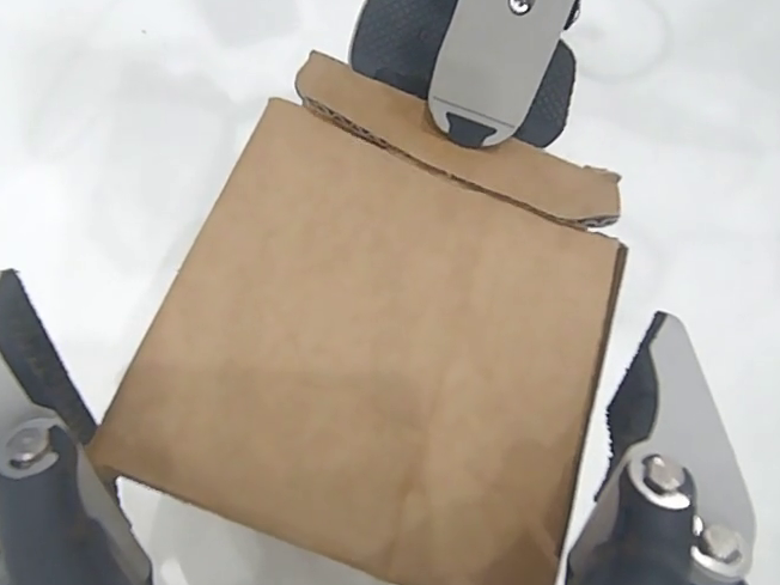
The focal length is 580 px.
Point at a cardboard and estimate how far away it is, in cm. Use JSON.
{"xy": [366, 365], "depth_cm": 10.7}
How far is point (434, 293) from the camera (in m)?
0.114
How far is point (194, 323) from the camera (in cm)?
10.1
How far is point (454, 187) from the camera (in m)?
0.122
